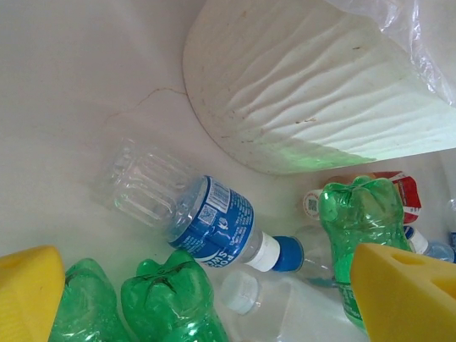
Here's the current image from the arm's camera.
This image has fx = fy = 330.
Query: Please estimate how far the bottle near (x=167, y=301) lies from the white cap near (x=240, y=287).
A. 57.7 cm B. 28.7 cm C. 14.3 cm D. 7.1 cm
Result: D
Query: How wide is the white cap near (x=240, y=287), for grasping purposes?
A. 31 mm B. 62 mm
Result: A
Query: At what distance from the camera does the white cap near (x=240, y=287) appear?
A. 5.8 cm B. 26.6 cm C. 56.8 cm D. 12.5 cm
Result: B
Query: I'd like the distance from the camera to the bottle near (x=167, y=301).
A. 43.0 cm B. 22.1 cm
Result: B
